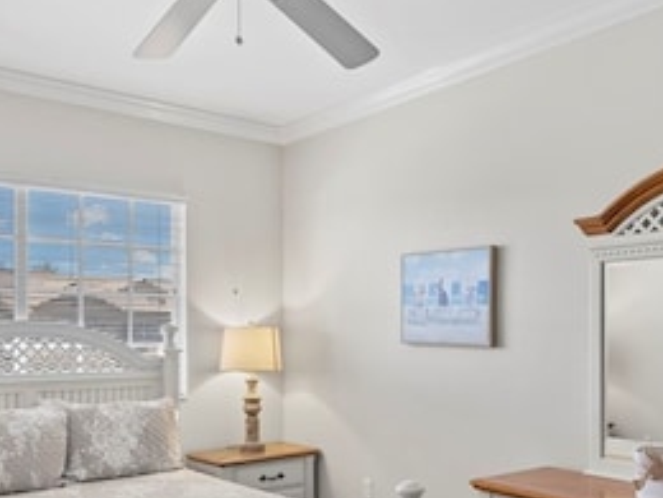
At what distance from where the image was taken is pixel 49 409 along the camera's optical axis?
12.0 ft

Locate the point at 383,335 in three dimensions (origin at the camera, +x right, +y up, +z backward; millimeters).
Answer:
(308, -507, -4263)

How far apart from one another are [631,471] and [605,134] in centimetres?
141

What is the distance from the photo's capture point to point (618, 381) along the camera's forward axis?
2922 millimetres

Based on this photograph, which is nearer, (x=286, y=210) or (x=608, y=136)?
(x=608, y=136)

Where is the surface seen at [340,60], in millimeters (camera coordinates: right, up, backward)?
(43, 644, -2779)

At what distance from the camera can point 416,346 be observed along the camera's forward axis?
158 inches

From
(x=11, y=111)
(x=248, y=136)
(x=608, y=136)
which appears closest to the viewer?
(x=608, y=136)

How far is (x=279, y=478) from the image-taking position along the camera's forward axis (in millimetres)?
4432

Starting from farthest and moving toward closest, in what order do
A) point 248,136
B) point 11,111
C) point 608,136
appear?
point 248,136 > point 11,111 > point 608,136

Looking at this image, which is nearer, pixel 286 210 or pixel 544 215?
pixel 544 215

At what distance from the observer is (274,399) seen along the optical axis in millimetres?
4973

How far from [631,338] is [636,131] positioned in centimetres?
84

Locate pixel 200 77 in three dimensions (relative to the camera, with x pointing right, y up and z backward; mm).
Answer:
(-677, 874, -4238)

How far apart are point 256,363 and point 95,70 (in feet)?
5.90

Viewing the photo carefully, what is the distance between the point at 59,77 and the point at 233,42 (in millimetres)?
1142

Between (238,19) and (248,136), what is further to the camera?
(248,136)

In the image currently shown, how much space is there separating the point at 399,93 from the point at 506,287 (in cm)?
131

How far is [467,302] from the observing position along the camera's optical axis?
3686mm

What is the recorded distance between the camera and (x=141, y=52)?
9.14ft

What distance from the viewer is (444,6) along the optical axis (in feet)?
10.8

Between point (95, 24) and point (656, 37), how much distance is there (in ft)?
7.81

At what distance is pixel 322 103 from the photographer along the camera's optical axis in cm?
463
